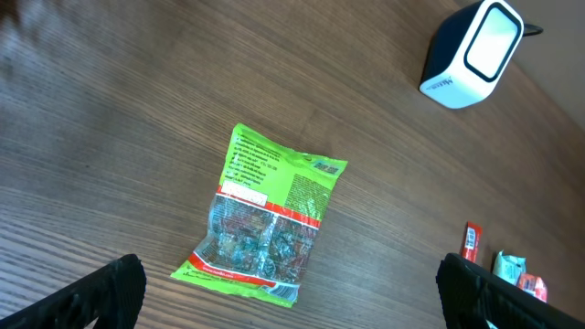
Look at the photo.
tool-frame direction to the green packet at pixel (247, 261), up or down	down
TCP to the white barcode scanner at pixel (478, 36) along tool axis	33.5cm
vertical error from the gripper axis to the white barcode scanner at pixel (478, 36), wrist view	5.6cm up
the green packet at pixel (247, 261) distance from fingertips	20.9cm
